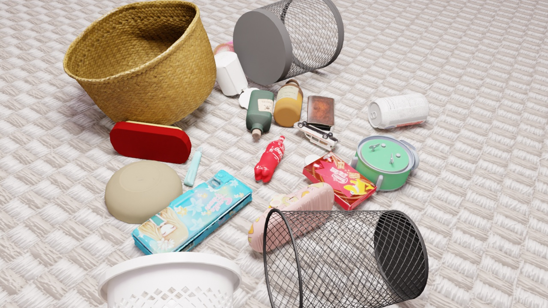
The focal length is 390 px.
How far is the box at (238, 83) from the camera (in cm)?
103.1
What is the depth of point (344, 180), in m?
0.815
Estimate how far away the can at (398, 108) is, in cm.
99.4
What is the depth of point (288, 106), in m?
0.980
